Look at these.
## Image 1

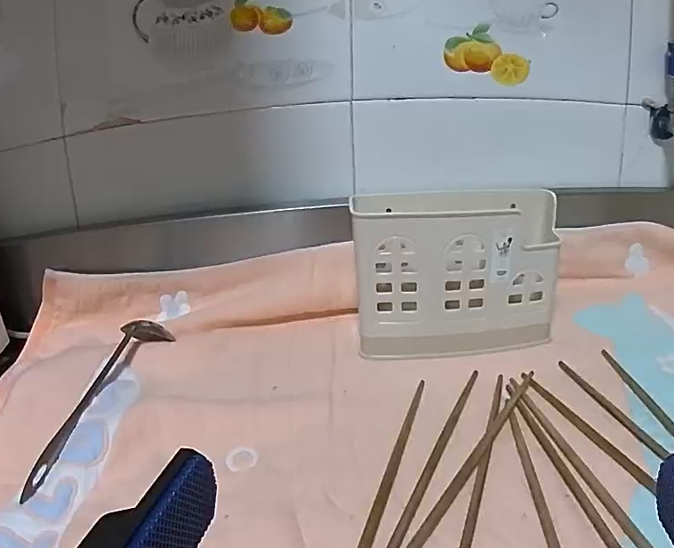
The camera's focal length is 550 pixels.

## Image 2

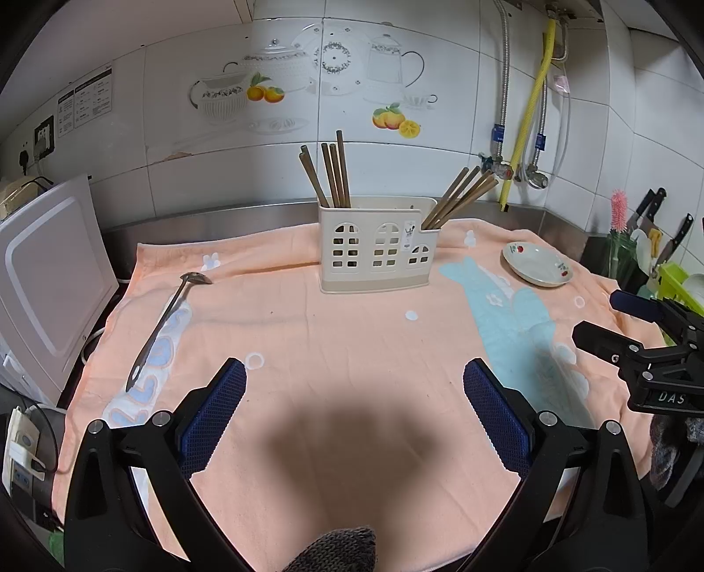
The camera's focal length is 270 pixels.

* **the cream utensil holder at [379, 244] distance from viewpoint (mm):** 399
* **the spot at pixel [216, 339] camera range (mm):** 319
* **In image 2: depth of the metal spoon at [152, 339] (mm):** 295
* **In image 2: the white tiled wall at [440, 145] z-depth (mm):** 486
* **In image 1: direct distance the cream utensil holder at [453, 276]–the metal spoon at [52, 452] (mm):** 380
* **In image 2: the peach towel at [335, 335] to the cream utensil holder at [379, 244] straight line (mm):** 147
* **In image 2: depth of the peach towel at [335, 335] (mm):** 357
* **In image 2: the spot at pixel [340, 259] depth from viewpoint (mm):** 406
